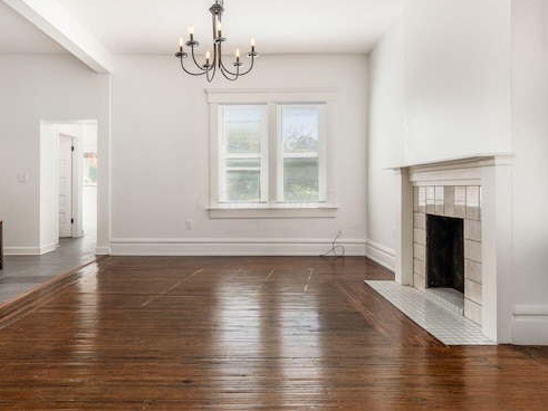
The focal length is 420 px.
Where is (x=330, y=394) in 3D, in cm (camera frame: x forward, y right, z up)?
(196, 27, -89)

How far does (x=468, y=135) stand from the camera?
3106mm

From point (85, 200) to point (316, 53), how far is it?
6537 mm

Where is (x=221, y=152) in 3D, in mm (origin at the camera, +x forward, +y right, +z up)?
(6218, -790, 799)

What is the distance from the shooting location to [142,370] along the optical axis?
2.22 m

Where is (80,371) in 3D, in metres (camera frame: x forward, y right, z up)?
(2.20, -1.03, -0.88)

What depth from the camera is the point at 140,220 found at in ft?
20.2

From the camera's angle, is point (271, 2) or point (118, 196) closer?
point (271, 2)

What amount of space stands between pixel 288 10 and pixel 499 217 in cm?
327

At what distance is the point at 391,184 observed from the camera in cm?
511

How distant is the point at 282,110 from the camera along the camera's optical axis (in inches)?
244

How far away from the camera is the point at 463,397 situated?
195cm

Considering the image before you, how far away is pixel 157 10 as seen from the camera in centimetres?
457

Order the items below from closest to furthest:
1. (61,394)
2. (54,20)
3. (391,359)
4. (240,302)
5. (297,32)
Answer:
1. (61,394)
2. (391,359)
3. (240,302)
4. (54,20)
5. (297,32)

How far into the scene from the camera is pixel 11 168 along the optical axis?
6.09m

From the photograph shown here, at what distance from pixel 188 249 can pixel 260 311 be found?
309 centimetres

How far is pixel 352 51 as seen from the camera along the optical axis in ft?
19.8

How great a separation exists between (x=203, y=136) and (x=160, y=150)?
2.22 ft

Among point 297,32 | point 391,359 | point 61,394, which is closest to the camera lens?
point 61,394

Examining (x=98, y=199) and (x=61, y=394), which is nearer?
(x=61, y=394)

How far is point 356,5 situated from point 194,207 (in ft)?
11.4

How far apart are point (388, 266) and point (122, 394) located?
391 cm

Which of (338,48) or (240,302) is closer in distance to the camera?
(240,302)
